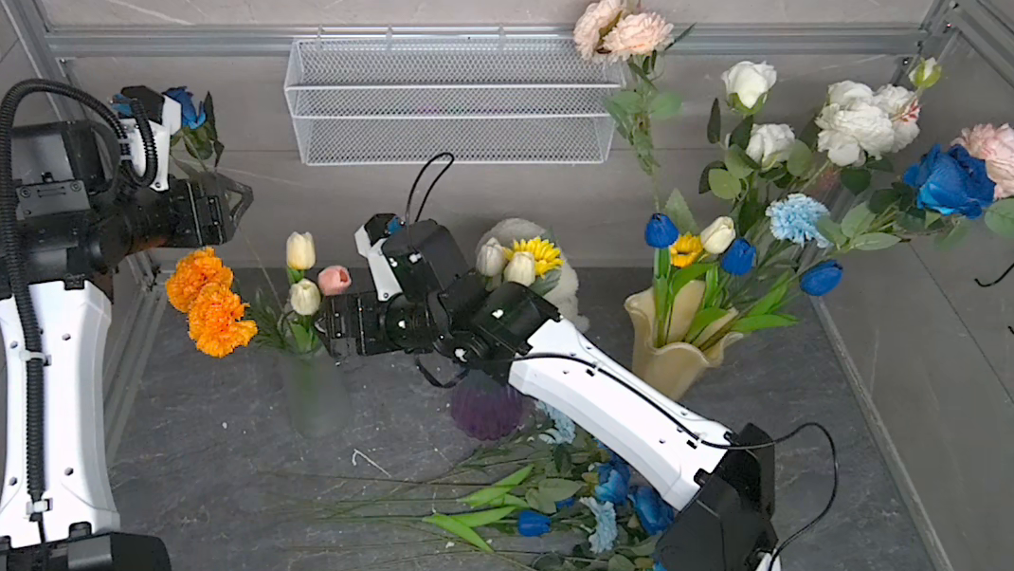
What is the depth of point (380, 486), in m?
0.964
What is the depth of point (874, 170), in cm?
76.8
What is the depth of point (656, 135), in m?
0.848
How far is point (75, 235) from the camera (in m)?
0.498
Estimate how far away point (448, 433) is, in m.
1.017
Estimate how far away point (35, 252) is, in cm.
49.1
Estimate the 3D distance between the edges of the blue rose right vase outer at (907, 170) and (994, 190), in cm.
7.1
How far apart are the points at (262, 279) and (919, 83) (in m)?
0.779
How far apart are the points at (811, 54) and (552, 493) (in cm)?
71.1
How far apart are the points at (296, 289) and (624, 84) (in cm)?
47.7
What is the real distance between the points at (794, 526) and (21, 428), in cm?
90.9
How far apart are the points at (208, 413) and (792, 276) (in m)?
0.815
